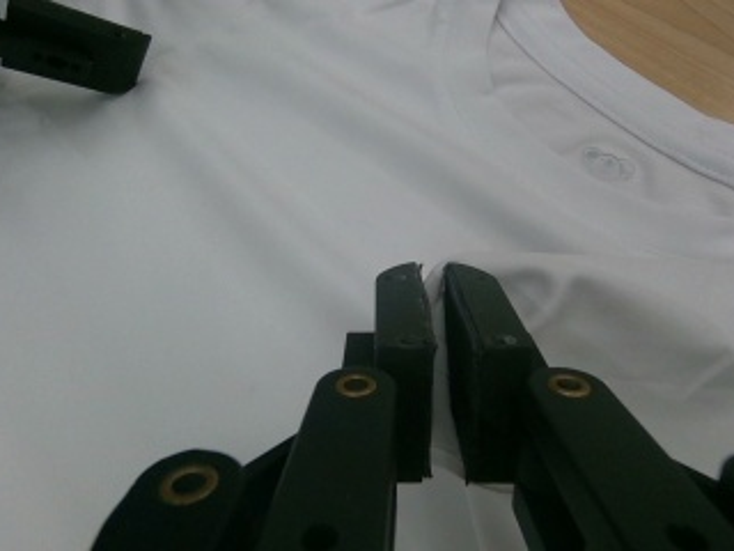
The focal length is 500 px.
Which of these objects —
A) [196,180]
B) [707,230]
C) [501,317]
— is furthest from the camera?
[196,180]

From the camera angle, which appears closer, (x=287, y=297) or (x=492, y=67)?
(x=287, y=297)

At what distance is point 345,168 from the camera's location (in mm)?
165

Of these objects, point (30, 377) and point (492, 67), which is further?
point (492, 67)

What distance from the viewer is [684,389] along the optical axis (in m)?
0.112

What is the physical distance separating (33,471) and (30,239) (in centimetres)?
7.3

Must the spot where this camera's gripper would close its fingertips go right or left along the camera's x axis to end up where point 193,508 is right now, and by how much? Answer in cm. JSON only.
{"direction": "left", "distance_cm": 3.2}

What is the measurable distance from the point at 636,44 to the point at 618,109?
0.031m

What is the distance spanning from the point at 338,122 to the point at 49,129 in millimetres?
105

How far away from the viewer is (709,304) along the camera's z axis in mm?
120

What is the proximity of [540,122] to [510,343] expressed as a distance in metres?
0.116

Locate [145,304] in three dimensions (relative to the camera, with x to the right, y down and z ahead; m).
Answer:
(-0.067, 0.009, 0.153)

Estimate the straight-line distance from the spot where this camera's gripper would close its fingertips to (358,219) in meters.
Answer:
0.054

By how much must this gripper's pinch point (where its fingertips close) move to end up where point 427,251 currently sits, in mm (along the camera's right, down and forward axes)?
(4, -14, 39)

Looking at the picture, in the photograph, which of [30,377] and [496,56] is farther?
[496,56]

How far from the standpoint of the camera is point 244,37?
0.635 feet

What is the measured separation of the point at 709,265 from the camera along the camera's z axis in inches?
5.31

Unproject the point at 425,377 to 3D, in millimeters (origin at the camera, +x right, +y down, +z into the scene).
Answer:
(9, 16, 77)

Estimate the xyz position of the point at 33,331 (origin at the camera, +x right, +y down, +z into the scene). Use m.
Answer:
(-0.100, 0.017, 0.154)

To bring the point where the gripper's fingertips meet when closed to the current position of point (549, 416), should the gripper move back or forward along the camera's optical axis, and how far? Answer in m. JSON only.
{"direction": "back", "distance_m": 0.049}

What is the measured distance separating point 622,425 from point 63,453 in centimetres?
14.1

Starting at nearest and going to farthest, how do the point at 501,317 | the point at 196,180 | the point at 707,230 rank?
the point at 501,317 < the point at 707,230 < the point at 196,180

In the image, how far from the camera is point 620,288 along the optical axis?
0.382ft

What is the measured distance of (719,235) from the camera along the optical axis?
14.3 centimetres

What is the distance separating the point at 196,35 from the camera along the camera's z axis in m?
0.196

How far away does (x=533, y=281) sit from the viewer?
0.391 ft

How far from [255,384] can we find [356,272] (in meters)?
0.043
